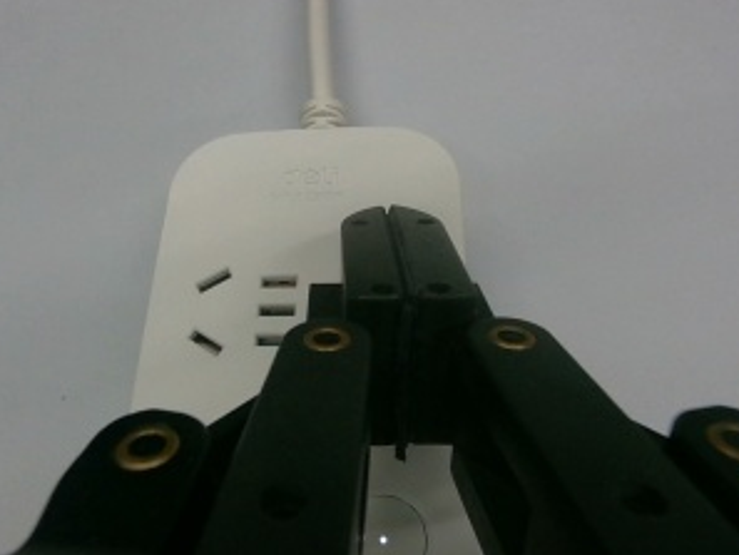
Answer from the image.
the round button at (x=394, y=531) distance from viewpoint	8 cm.
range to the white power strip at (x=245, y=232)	12 cm.
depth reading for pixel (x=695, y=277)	14 cm.
